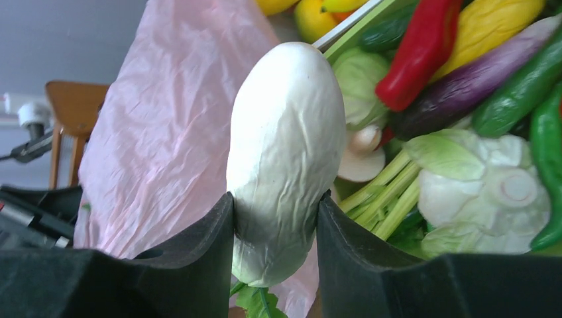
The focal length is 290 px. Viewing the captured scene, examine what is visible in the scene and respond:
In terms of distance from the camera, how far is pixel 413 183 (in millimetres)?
316

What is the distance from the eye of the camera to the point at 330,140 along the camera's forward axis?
0.116m

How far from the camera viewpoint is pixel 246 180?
119 mm

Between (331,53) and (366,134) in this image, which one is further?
(331,53)

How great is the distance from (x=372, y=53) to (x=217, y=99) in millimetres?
188

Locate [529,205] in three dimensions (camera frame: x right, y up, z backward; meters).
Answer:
(0.192, -0.034, -0.220)

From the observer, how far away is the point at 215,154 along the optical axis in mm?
209

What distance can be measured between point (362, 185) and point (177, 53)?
24.9cm

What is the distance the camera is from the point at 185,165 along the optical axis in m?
0.202

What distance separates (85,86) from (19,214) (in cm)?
20.0

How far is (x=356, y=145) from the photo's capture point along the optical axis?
12.52 inches

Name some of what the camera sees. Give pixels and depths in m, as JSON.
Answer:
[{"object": "radish", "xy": [286, 146], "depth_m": 0.111}, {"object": "bag", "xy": [166, 132], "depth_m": 0.210}]

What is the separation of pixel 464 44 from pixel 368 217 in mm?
194

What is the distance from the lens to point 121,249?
0.190 meters

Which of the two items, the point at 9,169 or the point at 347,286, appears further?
the point at 9,169

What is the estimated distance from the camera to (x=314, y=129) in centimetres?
11.1

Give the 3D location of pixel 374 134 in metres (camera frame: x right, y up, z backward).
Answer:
(0.098, 0.029, -0.303)

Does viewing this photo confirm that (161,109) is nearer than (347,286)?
No
